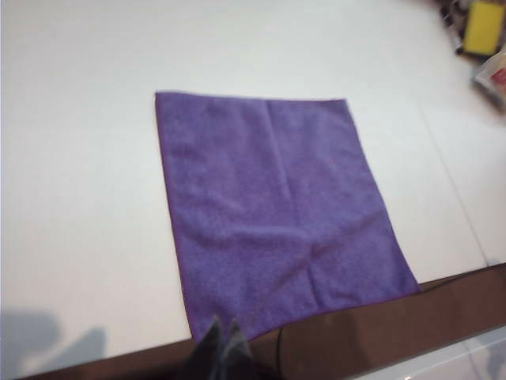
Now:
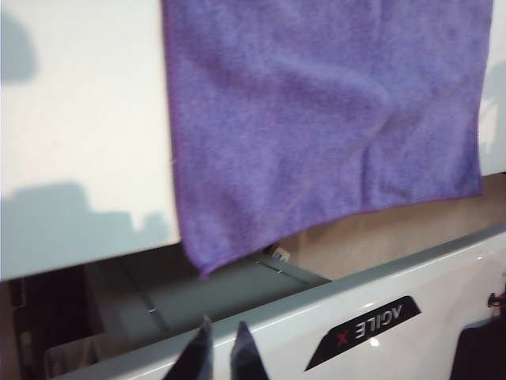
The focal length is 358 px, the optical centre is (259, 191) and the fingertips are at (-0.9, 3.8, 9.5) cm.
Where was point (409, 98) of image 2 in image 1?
[322, 234]
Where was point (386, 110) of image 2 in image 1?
[306, 242]
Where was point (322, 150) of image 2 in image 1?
[271, 270]
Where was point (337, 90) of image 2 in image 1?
[271, 237]
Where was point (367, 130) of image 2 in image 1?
[297, 255]
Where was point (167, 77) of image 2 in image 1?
[175, 247]
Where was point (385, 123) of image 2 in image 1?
[310, 250]
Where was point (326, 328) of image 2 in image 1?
out of view
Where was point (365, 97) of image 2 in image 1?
[290, 238]
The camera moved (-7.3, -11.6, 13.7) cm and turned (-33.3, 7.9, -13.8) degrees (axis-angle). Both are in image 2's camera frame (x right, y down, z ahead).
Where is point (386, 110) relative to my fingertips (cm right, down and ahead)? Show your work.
Same point in image 1: (306, 242)
Lens distortion: small
Without the rotation = (306, 242) rotated by (33.3, -7.9, 13.8) degrees = (270, 30)
Disparity in x = 270 - 386 = -116 px
Pixels from centre = 270 - 259 = 11 px
Depth = (focal length * move right - pixels from centre * move ahead) / disparity = (358 * (-7.3) - 11 * 13.7) / (-116) = (-2613.4 - 150.7) / (-116) = -2764.1 / (-116) = 23.8 cm
Right of the camera = (x - centre x) * depth / focal length = (386 - 259) * 23.8 / 358 = 8.4 cm
Down from the camera = (y - centre y) * depth / focal length = (110 - 191) * 23.8 / 358 = -5.4 cm
From the fingertips = (right, down, depth) - fingertips = (8.4, -5.4, 23.8) - (-0.9, 3.8, 9.5) = (9.3, -9.2, 14.3) cm
Between the fingers? no
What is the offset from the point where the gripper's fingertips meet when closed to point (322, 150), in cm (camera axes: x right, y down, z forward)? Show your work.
Same point in image 1: (271, 270)
Lens distortion: small
Without the rotation = (271, 270) rotated by (33.3, -7.9, 13.8) degrees = (226, 50)
Disparity in y = 50 - 150 = -100 px
Pixels from centre = 50 - 191 = -141 px
Depth = (focal length * move down - pixels from centre * move ahead) / disparity = (358 * (-11.6) - (-141) * 13.7) / (-100) = (-4152.8 - (-1931.7)) / (-100) = -2221.1 / (-100) = 22.2 cm
Right of the camera = (x - centre x) * depth / focal length = (322 - 259) * 22.2 / 358 = 3.9 cm
Down from the camera = (y - centre y) * depth / focal length = (150 - 191) * 22.2 / 358 = -2.5 cm
From the fingertips = (right, down, depth) - fingertips = (3.9, -2.5, 22.2) - (-0.9, 3.8, 9.5) = (4.8, -6.3, 12.7) cm
Between the fingers? no
